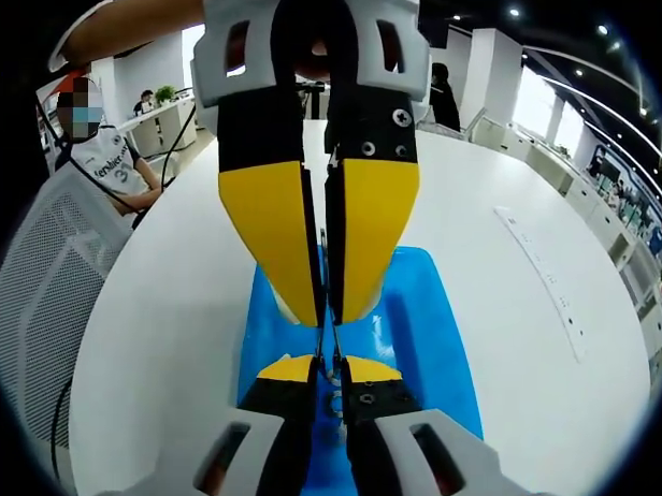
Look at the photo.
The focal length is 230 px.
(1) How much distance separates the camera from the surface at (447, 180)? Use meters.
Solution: It's about 0.370 meters away.
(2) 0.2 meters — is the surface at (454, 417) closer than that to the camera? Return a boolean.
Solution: True
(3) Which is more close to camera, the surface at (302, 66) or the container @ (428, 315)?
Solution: The surface at (302, 66), by the look of it.
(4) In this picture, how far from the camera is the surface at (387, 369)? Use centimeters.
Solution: About 8.5 centimeters from the camera.
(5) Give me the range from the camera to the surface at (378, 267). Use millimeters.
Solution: Its depth is about 59 millimeters.
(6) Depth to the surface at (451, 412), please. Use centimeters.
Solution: Estimated at 9.0 centimeters.
